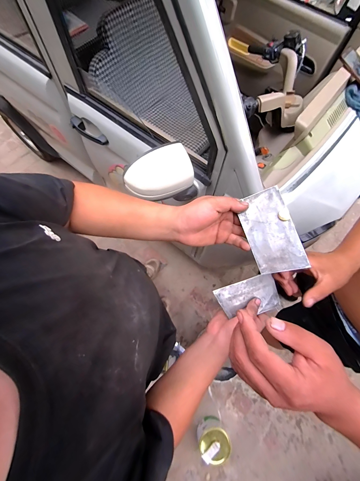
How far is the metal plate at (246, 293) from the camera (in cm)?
44.1
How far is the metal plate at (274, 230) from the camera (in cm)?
36.0
